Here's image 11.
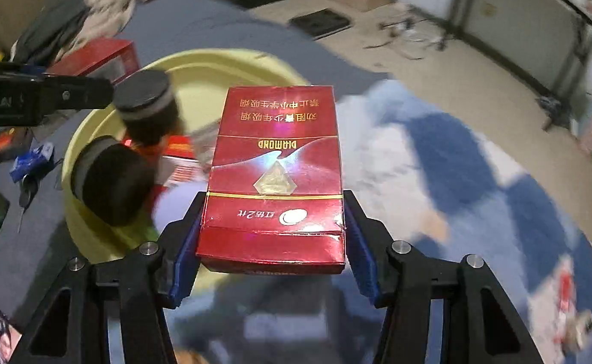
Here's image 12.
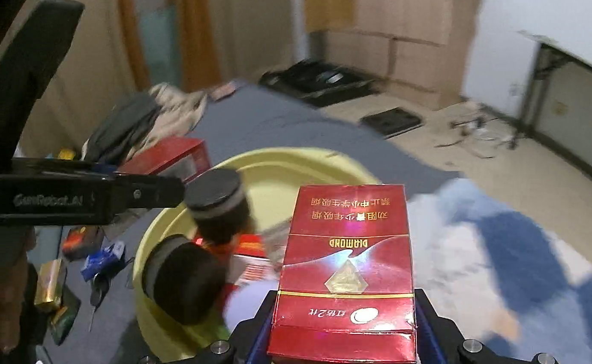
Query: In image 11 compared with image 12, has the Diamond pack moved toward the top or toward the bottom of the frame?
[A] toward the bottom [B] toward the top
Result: B
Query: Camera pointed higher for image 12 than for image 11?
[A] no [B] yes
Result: B
